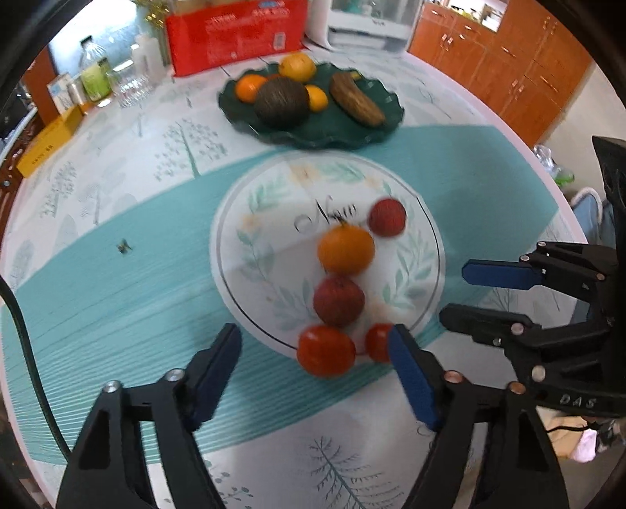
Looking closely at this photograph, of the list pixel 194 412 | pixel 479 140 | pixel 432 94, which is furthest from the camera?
pixel 432 94

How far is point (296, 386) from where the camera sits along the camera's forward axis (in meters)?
0.148

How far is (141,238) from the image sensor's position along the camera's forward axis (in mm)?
178

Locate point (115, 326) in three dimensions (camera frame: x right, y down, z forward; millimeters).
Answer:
(-163, 51, 146)

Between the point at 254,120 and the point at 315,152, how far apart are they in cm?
7.7

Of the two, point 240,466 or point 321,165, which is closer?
point 240,466

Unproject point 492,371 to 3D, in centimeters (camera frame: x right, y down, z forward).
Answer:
(16.6, 9.8, 15.9)

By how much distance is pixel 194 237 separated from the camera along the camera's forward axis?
0.601 ft

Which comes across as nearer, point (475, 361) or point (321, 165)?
point (475, 361)

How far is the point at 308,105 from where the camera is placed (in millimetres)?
218

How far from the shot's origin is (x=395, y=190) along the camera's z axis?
22.4 centimetres

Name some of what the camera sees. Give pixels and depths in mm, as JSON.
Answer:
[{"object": "orange fruit", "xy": [345, 249], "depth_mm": 154}, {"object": "round red tomato", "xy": [326, 351], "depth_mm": 135}, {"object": "white printed circle", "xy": [250, 251], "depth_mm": 183}]

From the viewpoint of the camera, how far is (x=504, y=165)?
291 mm

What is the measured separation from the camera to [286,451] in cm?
12.8

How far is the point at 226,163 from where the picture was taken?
21.8cm

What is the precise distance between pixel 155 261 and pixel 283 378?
0.139m

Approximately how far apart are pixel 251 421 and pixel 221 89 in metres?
0.423

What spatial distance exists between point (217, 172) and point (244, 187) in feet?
0.125
